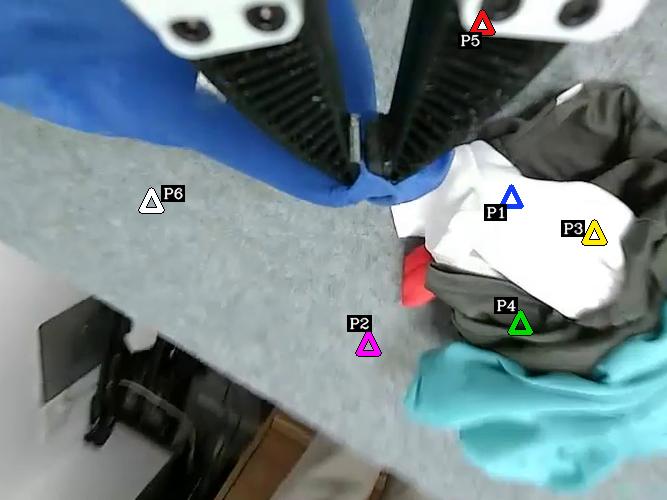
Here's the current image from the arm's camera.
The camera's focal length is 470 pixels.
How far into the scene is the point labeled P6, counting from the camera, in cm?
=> 44.7 centimeters
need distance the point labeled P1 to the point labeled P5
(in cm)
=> 22.3 centimeters
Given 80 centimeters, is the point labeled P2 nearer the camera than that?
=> Yes
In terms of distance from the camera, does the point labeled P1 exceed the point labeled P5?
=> Yes
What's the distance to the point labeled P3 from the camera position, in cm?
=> 27.6 centimeters
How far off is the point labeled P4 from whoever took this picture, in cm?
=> 30.6 centimeters
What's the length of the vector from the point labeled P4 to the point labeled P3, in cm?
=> 7.1 centimeters
